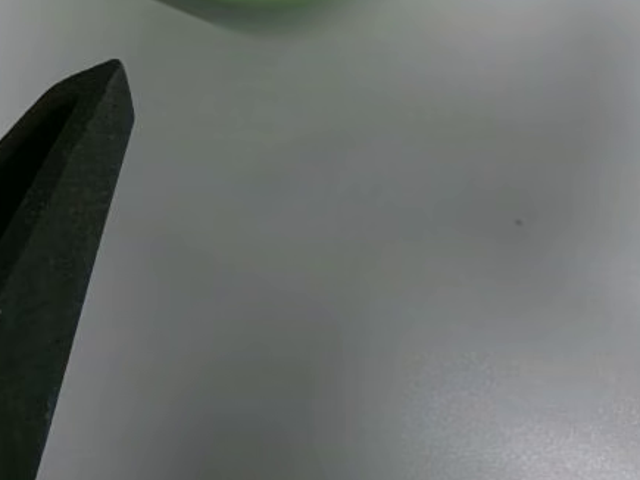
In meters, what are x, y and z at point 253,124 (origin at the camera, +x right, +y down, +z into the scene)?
(-0.014, -0.026, 0.211)

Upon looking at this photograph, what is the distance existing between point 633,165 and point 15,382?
15.4 centimetres

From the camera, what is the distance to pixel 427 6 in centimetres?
21.0

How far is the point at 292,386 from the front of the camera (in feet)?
0.690

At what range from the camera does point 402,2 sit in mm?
210

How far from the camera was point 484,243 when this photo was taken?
0.683 ft

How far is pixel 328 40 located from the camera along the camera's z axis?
0.692 ft

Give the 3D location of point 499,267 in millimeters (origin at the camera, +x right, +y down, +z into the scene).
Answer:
(39, 6, 208)

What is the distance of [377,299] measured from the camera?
209 millimetres

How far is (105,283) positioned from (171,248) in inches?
0.63

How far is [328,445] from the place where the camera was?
0.687 ft

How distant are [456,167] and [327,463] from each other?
0.069 meters

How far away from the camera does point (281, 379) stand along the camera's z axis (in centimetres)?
21.0

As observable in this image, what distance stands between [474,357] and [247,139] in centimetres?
6.8

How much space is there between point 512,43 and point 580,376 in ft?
0.245

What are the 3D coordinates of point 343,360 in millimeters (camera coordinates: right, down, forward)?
(6, 25, 210)

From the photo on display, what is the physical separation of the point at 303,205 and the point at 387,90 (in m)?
0.031

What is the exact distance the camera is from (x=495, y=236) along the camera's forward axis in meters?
0.208
